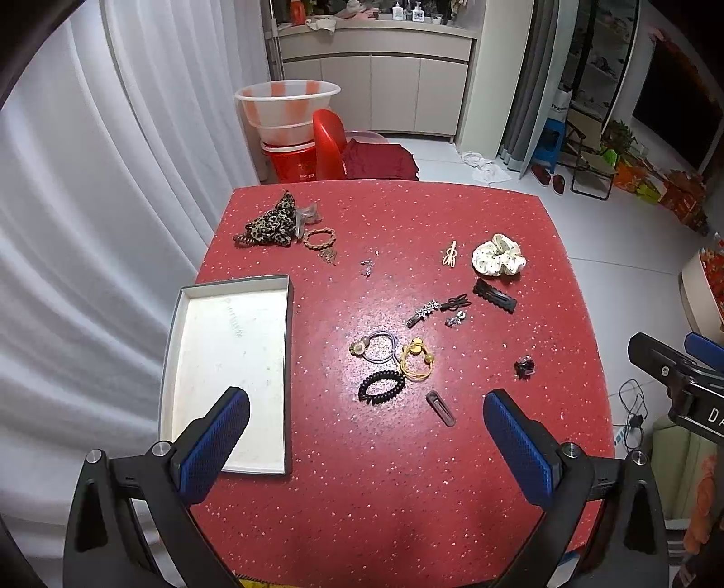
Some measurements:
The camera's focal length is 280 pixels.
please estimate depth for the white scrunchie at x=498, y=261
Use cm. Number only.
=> 42.7
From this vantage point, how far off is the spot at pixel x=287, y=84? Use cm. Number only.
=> 102.9
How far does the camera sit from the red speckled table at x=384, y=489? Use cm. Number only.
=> 30.1
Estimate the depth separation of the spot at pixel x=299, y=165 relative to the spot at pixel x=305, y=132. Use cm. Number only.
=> 16.5
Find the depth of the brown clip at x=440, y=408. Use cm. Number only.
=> 34.8
